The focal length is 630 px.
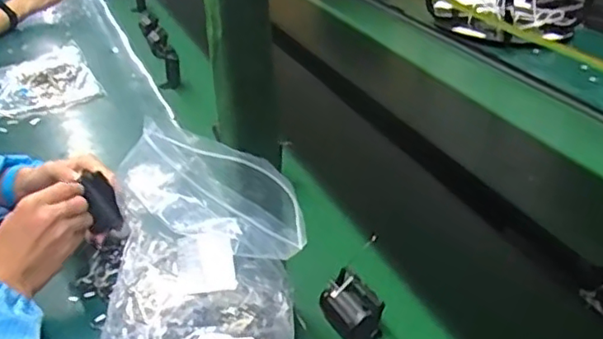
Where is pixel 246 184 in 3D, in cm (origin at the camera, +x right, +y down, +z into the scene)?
(-4.9, 1.3, 55.4)

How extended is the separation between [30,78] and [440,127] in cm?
86.9

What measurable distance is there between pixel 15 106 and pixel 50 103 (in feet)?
0.202

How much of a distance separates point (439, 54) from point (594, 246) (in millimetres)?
654

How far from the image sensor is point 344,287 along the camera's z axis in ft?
2.103

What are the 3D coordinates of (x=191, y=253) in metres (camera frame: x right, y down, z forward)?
(-0.096, 0.074, 0.552)

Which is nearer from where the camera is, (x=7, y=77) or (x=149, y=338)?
(x=149, y=338)

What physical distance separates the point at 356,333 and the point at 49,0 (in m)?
1.239

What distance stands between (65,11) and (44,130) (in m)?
0.550

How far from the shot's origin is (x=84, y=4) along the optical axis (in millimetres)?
1567

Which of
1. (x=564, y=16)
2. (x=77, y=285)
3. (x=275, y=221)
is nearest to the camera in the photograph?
(x=275, y=221)

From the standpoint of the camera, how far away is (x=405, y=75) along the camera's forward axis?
1678 mm

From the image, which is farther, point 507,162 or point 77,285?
point 507,162

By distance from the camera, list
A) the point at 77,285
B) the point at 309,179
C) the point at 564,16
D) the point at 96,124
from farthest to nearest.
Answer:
the point at 564,16, the point at 96,124, the point at 309,179, the point at 77,285

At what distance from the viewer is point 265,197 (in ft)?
1.841

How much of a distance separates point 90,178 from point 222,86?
29.2 centimetres

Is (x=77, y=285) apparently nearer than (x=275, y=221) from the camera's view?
No

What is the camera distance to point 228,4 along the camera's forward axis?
48.4 cm

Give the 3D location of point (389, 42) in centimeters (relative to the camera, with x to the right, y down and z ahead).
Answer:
(23.2, -33.4, 164.7)

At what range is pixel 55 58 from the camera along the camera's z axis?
1.286 m

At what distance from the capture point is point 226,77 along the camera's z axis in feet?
1.681

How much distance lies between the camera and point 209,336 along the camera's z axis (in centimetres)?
52.6

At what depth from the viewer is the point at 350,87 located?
1.120 meters
